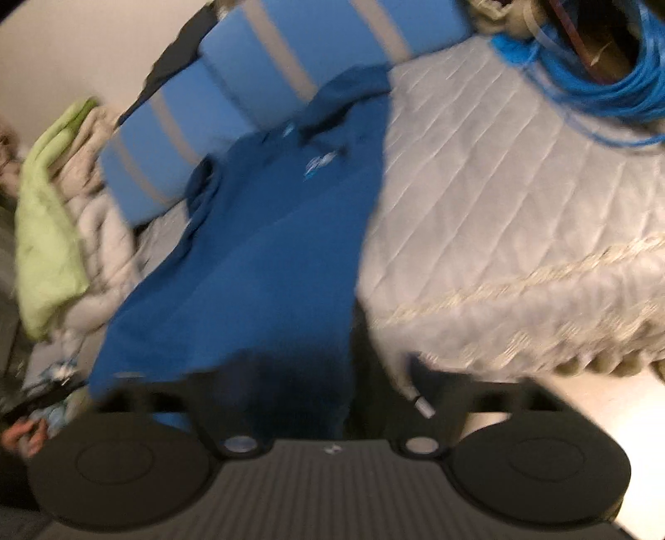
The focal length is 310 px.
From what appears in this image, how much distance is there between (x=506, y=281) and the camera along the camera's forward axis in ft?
0.84

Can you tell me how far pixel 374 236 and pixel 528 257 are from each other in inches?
6.88

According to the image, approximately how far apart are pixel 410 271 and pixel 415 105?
0.983ft

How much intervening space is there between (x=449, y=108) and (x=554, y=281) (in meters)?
0.30

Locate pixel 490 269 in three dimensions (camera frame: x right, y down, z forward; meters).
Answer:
(0.151, -0.011, 0.268)

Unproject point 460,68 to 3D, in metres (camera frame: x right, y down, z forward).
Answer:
(0.226, -0.373, 0.412)

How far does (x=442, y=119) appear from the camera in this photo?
380 millimetres

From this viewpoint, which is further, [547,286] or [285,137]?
[285,137]

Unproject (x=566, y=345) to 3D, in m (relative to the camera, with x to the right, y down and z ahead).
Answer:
(0.248, 0.068, 0.253)

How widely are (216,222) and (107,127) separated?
34.34 inches

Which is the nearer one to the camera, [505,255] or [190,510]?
[190,510]

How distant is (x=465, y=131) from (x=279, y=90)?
44.9 centimetres

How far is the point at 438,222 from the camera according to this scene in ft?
1.03

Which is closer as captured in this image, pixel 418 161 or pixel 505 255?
pixel 505 255

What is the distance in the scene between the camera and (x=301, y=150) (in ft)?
1.84

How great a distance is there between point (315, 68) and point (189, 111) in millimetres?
354

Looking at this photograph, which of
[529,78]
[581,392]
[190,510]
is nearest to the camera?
[190,510]

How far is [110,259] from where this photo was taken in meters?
0.81

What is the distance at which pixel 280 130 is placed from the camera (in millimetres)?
627

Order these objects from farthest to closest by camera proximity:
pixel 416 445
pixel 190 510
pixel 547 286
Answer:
pixel 547 286 > pixel 416 445 > pixel 190 510

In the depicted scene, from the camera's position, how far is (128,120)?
2.245 feet

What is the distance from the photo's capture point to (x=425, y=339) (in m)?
0.30

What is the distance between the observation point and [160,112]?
0.66m
